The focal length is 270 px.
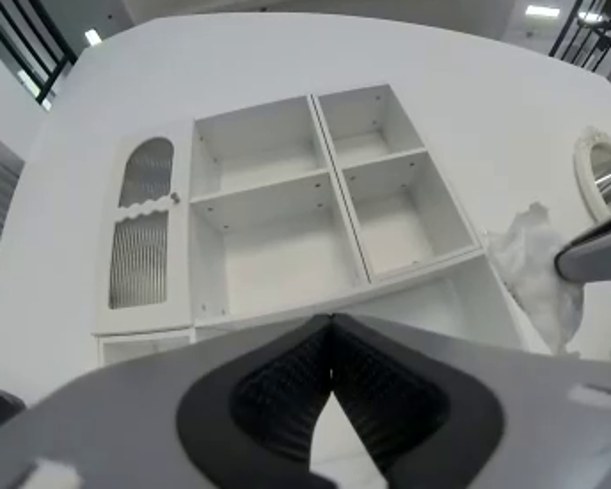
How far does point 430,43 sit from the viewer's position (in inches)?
46.38

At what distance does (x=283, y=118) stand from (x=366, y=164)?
0.38m

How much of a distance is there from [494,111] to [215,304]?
4.583 feet

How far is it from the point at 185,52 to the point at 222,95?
2.022 feet

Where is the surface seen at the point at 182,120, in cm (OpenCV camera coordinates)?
(-42.0, -39.6, 79.3)

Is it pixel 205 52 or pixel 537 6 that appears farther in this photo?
pixel 537 6

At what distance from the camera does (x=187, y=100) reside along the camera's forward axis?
117.2cm

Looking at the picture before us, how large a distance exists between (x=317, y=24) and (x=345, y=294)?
1653 millimetres

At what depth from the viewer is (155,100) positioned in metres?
1.21

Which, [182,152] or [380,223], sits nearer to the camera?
[182,152]

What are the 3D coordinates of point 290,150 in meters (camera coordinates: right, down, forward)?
(-0.063, -0.363, 0.997)

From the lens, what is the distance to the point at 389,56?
1.16 m

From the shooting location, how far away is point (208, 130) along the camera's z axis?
2.788 feet

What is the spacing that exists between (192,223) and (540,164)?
134.7 cm

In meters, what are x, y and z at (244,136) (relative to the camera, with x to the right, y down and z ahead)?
(-0.228, -0.384, 0.908)

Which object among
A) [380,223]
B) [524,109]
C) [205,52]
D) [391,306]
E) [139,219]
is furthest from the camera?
[205,52]

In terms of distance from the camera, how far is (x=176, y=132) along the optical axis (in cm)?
77.6

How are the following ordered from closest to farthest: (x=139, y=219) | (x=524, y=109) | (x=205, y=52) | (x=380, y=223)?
(x=139, y=219) < (x=380, y=223) < (x=524, y=109) < (x=205, y=52)

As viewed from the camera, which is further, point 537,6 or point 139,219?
point 537,6

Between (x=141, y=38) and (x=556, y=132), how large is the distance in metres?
2.85

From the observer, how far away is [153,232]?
0.67 meters

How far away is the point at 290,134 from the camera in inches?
37.22

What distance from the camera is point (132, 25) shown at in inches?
105.32
